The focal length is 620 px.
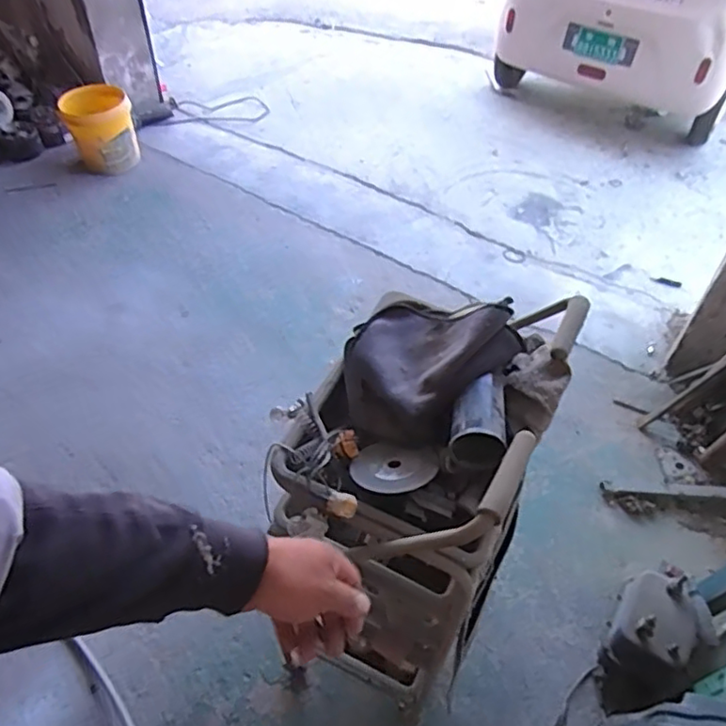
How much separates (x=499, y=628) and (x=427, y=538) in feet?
2.839

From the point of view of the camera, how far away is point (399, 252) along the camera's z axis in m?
2.229

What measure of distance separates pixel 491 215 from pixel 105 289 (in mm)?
1466

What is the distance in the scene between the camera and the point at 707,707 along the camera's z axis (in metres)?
1.009

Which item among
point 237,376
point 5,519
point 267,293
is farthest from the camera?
point 267,293

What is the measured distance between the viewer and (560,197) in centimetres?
262.1

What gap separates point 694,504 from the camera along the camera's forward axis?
5.140ft

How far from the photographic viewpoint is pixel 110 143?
2437mm

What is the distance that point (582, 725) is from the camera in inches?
48.39

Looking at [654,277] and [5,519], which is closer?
[5,519]

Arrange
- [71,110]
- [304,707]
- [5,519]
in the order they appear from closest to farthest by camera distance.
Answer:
[5,519] → [304,707] → [71,110]

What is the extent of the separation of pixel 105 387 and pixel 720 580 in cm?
167.3

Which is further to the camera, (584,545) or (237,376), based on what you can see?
(237,376)

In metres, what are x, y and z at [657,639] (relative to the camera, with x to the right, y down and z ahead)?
(0.567, 0.533, 1.185)

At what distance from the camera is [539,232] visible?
2403 mm

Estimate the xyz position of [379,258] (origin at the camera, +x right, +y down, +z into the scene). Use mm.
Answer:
(59, -374, 2199)

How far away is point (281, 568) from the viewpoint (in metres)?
0.461

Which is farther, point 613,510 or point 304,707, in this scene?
point 613,510

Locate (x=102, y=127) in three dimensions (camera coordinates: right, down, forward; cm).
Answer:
(-103.5, -93.8, 245.3)

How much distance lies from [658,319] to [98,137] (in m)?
2.211

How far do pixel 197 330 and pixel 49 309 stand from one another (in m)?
0.523

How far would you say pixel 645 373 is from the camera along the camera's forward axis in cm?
187.3

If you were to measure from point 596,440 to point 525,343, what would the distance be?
1002 millimetres
